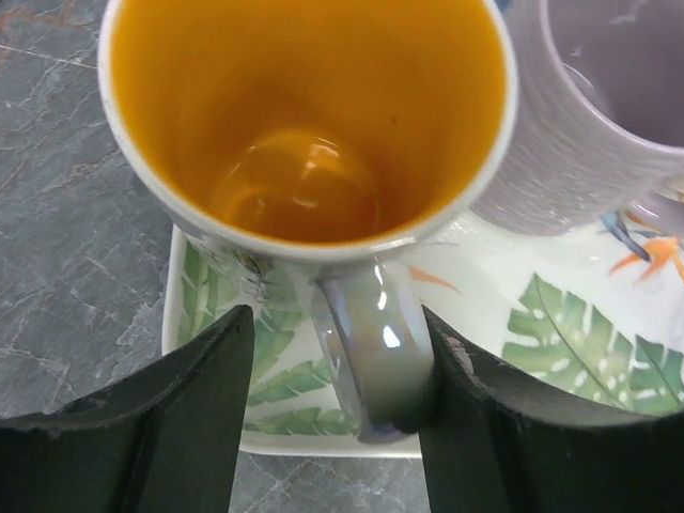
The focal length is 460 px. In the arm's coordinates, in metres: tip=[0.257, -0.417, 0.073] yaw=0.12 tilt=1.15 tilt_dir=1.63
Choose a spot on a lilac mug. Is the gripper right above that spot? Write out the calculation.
Lilac mug: at (649, 72)
Where the gripper would land: (328, 315)
Gap right in the image ≈ 0.141 m
Gap up in the image ≈ 0.109 m
Image right, in the arm's axes = (cos(yaw), sin(yaw)) = (cos(0.12), sin(0.12)) = (0.993, 0.120)
Image up, in the arm's axes = (-sin(yaw), cos(yaw)) = (-0.120, 0.993)
Move = gap right × image right + gap up × image up = 0.141 × (0.993, 0.120) + 0.109 × (-0.120, 0.993) = (0.127, 0.125) m
Target = tip + move = (0.257, -0.417) + (0.127, 0.125) = (0.384, -0.292) m
Length of the move = √(0.127² + 0.125²) = 0.178 m
Lined up (within 0.02 m)? 0.178 ≥ 0.02, so no
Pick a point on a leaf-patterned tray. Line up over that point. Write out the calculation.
Leaf-patterned tray: at (618, 307)
Where the gripper would land: (328, 315)
Gap right in the image ≈ 0.151 m
Gap up in the image ≈ 0.014 m
Image right, in the arm's axes = (cos(yaw), sin(yaw)) = (cos(0.12), sin(0.12)) = (0.993, 0.120)
Image up, in the arm's axes = (-sin(yaw), cos(yaw)) = (-0.120, 0.993)
Move = gap right × image right + gap up × image up = 0.151 × (0.993, 0.120) + 0.014 × (-0.120, 0.993) = (0.148, 0.032) m
Target = tip + move = (0.257, -0.417) + (0.148, 0.032) = (0.405, -0.385) m
Length of the move = √(0.148² + 0.032²) = 0.151 m
Lined up before moving (within 0.02 m)? 0.151 ≥ 0.02, so no
